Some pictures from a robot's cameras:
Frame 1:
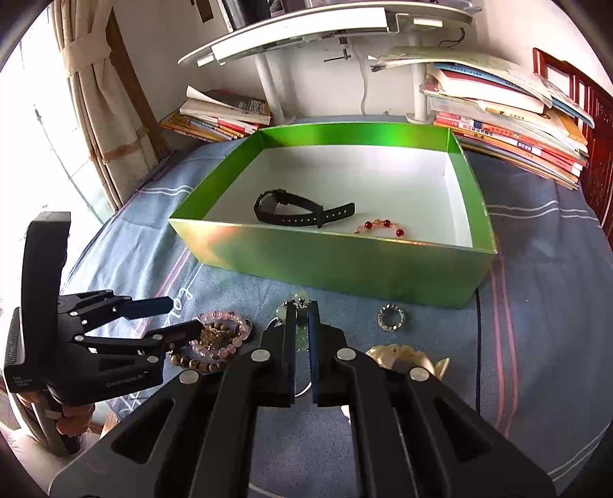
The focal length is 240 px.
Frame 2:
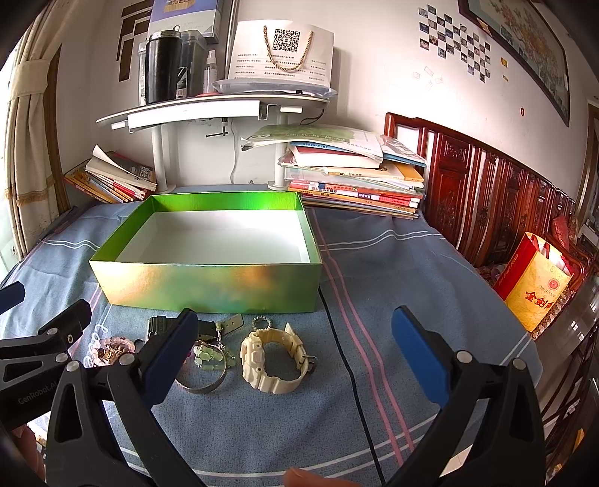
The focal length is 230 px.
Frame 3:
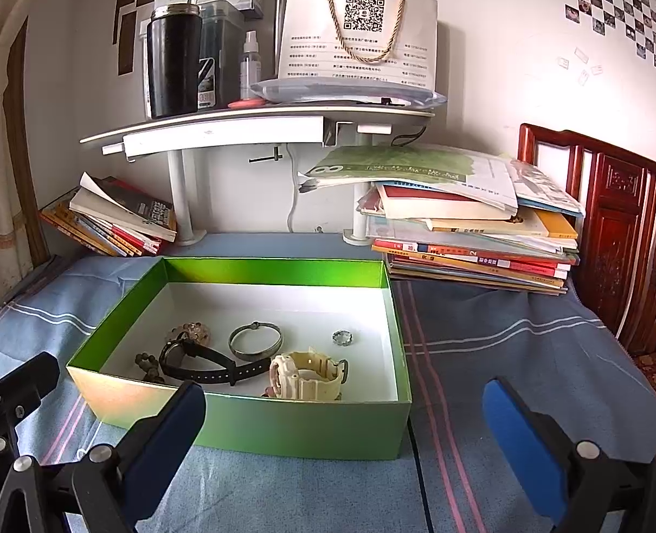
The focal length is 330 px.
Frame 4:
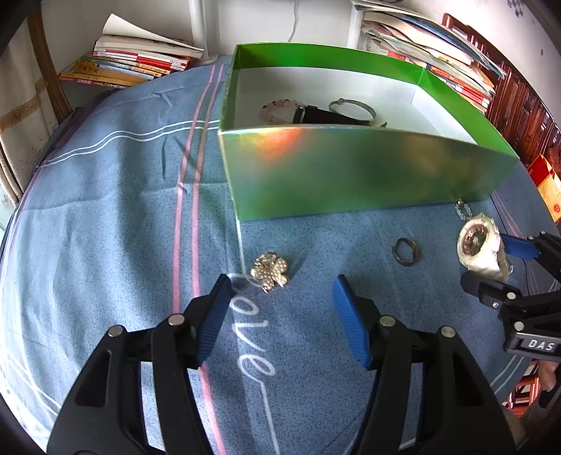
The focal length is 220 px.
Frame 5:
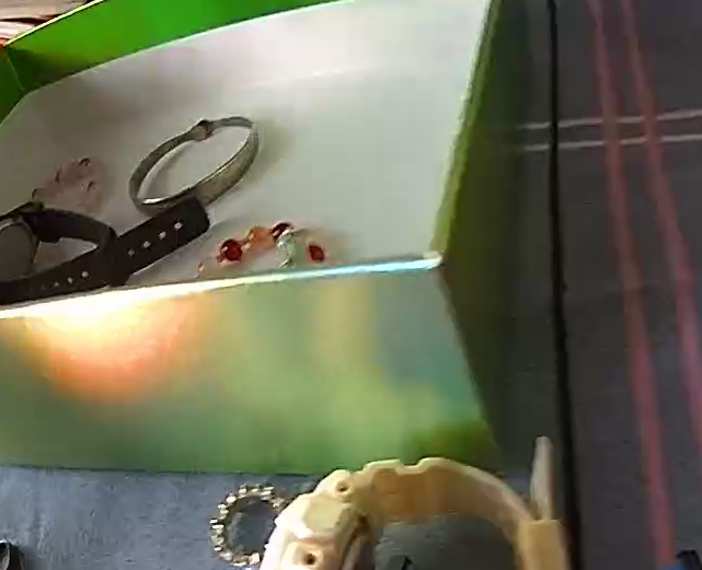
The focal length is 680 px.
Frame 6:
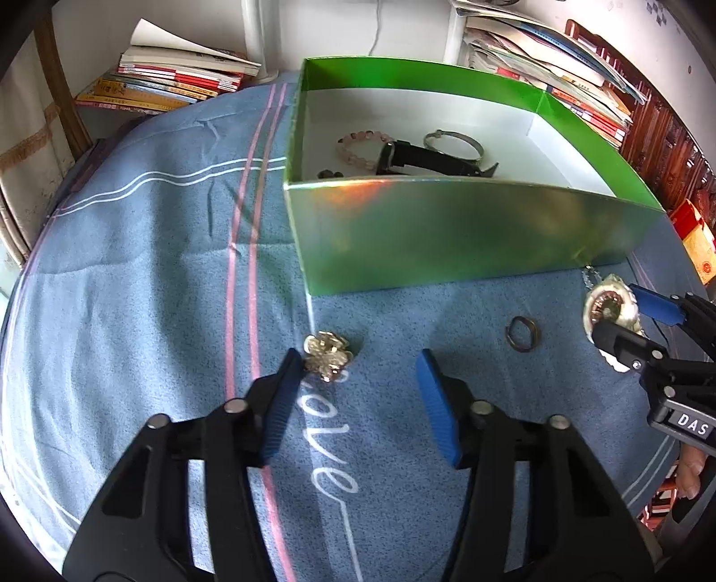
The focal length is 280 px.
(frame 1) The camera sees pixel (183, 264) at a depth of 26.9 cm.
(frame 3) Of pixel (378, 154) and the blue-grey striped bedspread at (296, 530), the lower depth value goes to the blue-grey striped bedspread at (296, 530).
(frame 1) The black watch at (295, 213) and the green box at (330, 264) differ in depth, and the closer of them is the green box.
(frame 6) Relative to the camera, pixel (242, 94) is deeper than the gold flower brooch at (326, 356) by 16.3 cm.
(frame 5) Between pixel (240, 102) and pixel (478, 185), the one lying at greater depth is pixel (240, 102).
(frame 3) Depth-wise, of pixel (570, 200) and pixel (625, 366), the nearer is pixel (625, 366).
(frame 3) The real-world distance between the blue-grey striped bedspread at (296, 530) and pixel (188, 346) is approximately 21.0 cm.
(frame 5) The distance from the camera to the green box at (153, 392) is 14.9 cm.
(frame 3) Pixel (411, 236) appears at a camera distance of 41.8 cm.
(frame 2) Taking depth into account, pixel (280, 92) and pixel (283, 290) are 31.9 cm apart.
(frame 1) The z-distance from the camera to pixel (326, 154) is 31.8 cm.
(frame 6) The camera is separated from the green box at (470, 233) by 11.2 cm.
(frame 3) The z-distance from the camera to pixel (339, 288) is 38.8 cm.
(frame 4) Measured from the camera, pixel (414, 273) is 13.2 cm away.
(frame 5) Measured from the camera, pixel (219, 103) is 32.2 cm away.
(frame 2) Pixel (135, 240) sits 30.8 cm from the camera.
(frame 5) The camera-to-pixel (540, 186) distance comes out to 21.5 cm.
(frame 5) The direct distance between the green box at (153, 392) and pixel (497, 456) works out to 8.0 cm.
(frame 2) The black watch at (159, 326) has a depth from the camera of 19.1 cm.
